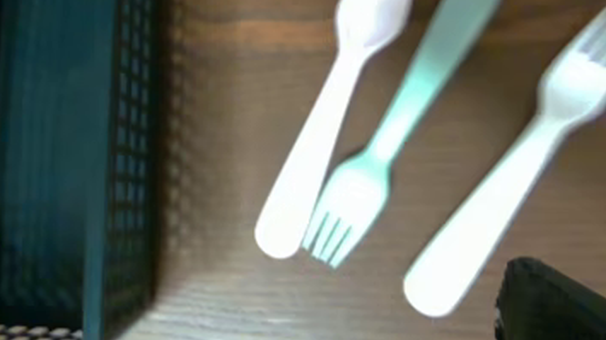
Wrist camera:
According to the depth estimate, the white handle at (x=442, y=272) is 252 millimetres from the camera.
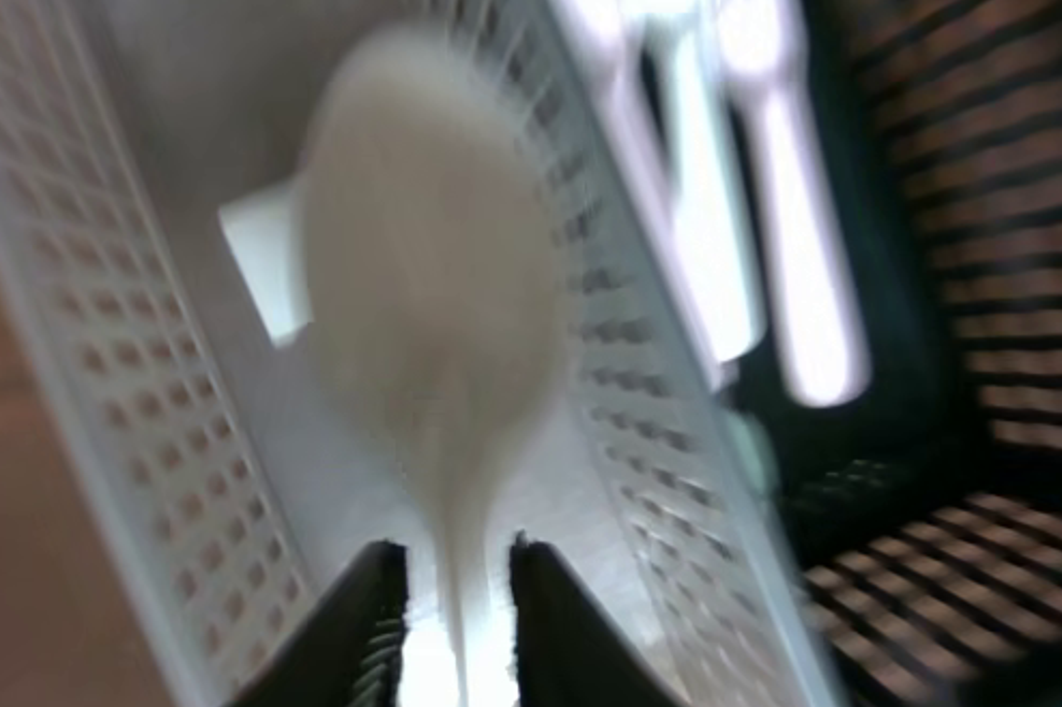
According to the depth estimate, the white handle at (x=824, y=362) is 236 millimetres from the camera.
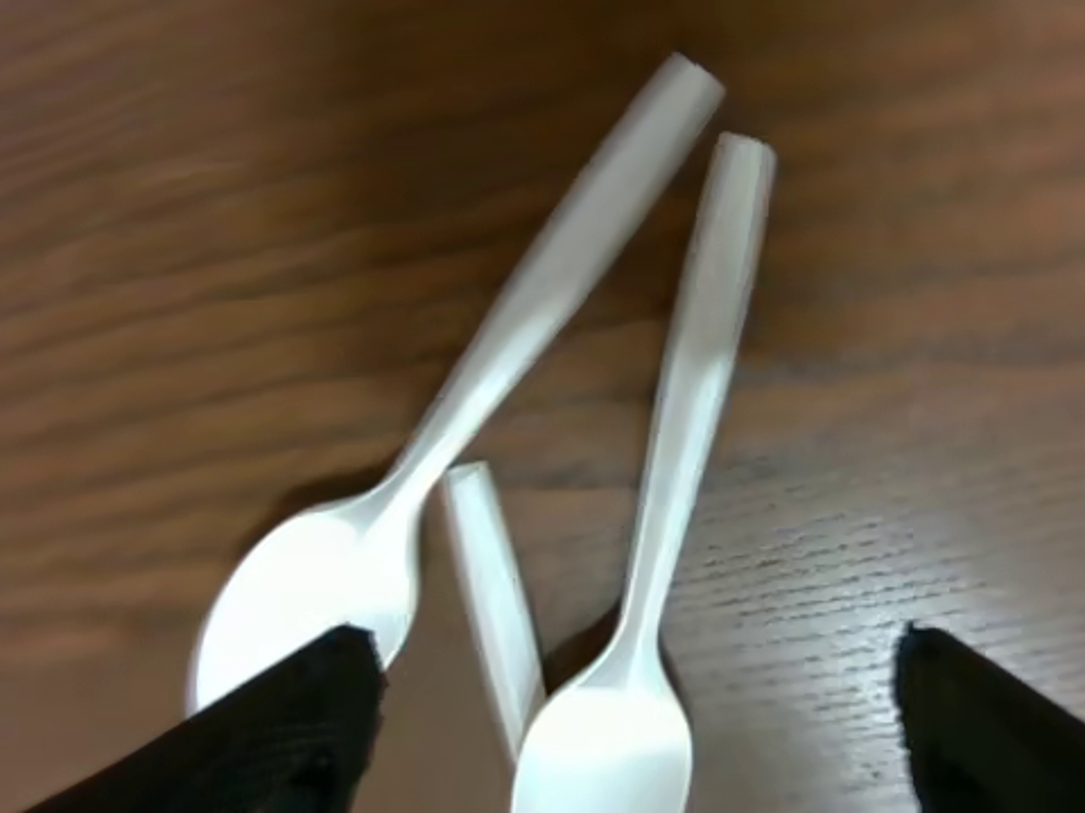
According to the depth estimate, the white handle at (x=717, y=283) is 140 millimetres from the camera.
